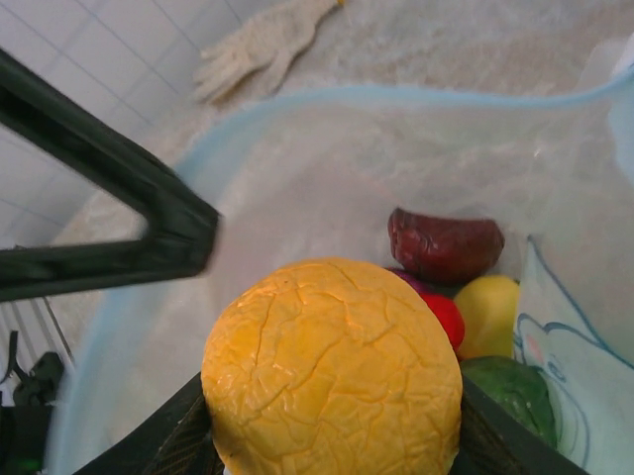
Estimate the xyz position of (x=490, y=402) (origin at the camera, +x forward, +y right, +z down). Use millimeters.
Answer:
(69, 30, 29)

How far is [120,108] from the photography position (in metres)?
0.577

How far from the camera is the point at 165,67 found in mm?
591

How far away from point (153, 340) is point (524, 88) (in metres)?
0.450

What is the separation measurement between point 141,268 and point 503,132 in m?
0.350

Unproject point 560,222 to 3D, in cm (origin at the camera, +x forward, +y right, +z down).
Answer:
(30.1, 18.7, -1.2)

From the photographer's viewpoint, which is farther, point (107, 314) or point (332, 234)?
point (107, 314)

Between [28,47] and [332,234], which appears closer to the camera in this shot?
[332,234]

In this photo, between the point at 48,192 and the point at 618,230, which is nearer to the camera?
the point at 618,230

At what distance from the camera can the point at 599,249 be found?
28.3 centimetres

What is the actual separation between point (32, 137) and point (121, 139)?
0.015 meters

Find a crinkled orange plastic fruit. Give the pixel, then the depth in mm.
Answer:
(332, 346), 69 mm

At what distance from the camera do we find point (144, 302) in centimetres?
44.3

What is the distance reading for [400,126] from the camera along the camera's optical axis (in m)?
0.392

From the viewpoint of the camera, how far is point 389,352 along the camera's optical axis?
68 millimetres

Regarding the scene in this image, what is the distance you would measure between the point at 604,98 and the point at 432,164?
0.487 feet

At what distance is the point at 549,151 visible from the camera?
0.324 meters

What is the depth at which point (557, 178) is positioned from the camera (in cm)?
31.3
